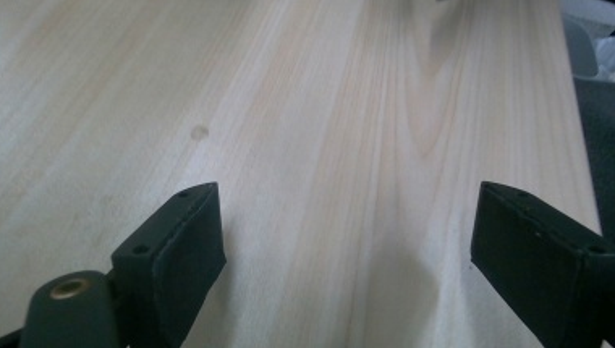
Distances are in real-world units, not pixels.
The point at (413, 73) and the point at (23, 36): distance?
Roughly 15.5 cm.
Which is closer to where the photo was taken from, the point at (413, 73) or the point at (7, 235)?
That would be the point at (7, 235).
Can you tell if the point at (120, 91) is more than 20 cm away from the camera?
no
